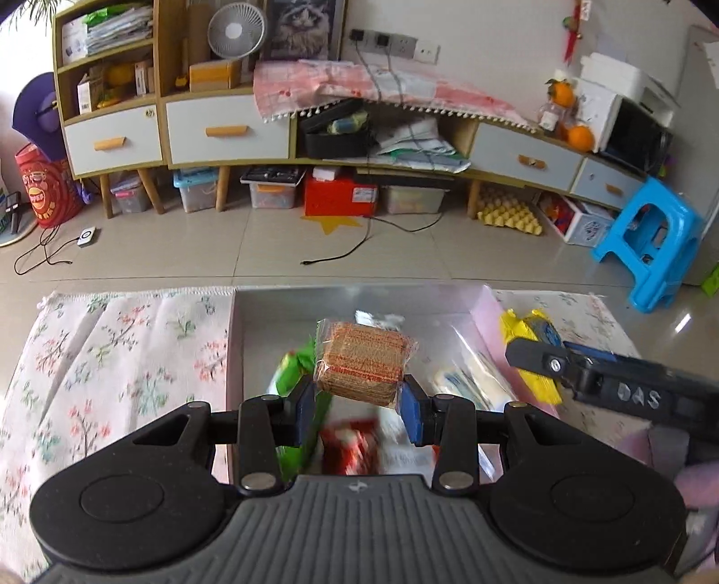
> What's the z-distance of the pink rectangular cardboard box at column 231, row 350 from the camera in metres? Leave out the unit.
0.225
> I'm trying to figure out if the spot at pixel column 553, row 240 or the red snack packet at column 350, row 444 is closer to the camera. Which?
red snack packet at column 350, row 444
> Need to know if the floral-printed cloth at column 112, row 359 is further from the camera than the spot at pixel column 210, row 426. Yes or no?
yes
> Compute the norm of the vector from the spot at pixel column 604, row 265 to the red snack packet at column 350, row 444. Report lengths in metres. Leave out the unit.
1.401
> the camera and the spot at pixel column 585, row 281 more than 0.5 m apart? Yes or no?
yes
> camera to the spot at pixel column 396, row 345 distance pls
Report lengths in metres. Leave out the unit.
0.153
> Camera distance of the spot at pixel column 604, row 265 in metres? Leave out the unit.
1.107
